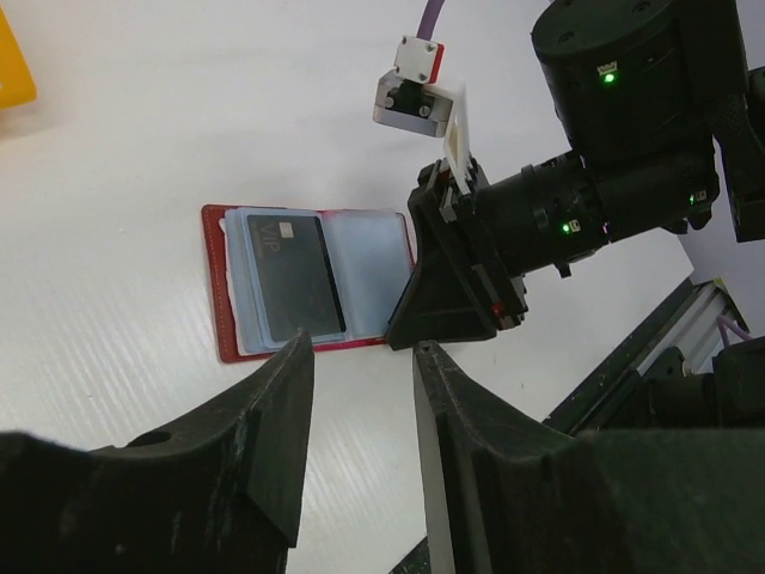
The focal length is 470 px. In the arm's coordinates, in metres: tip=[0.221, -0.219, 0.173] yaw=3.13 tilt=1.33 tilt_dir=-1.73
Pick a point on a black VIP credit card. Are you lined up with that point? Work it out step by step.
Black VIP credit card: at (299, 287)
Where the gripper would land, going straight down: (231, 417)
Error right in the picture ≈ 0.028 m
Error up in the picture ≈ 0.082 m
Picture right, in the arm's axes = (cos(yaw), sin(yaw)) = (cos(3.13), sin(3.13)) = (-1.000, 0.012)
Picture up, in the arm's axes = (-sin(yaw), cos(yaw)) = (-0.012, -1.000)
Move = error right * picture right + error up * picture up = 0.028 * (-1.000, 0.012) + 0.082 * (-0.012, -1.000) = (-0.029, -0.082) m
Goal = tip + move = (0.221, -0.219) + (-0.029, -0.082) = (0.192, -0.301) m
Distance to move = sqrt((-0.029)^2 + (-0.082)^2) = 0.087 m
Lined up (within 0.02 m)? 0.087 >= 0.02, so no
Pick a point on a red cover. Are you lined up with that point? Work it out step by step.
Red cover: at (213, 214)
Where the gripper would land, going straight down: (231, 417)
Error right in the picture ≈ -0.030 m
Error up in the picture ≈ 0.124 m
Picture right, in the arm's axes = (cos(yaw), sin(yaw)) = (cos(3.13), sin(3.13)) = (-1.000, 0.012)
Picture up, in the arm's axes = (-sin(yaw), cos(yaw)) = (-0.012, -1.000)
Move = error right * picture right + error up * picture up = -0.030 * (-1.000, 0.012) + 0.124 * (-0.012, -1.000) = (0.029, -0.124) m
Goal = tip + move = (0.221, -0.219) + (0.029, -0.124) = (0.250, -0.343) m
Distance to move = sqrt(0.029^2 + (-0.124)^2) = 0.127 m
Lined up (within 0.02 m)? 0.127 >= 0.02, so no
